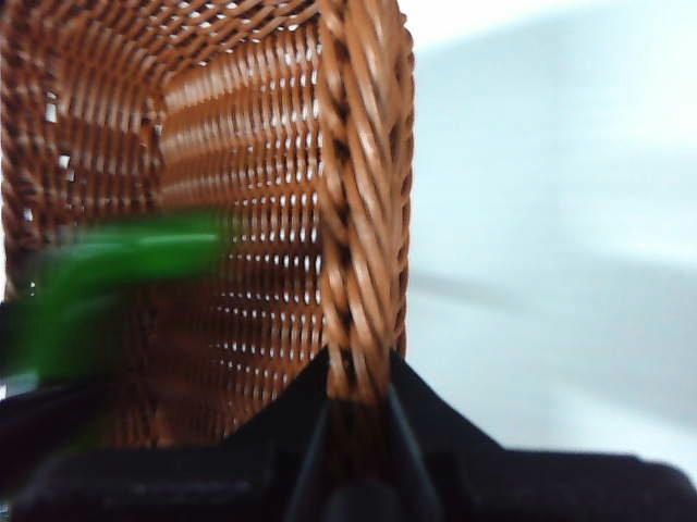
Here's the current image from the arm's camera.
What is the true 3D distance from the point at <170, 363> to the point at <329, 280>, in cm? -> 16.2
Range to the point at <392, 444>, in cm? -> 9.8
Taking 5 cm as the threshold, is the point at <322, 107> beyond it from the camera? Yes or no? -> Yes.
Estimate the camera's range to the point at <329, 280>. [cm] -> 10.4
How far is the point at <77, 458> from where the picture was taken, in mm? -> 57
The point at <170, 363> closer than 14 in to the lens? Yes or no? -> Yes.
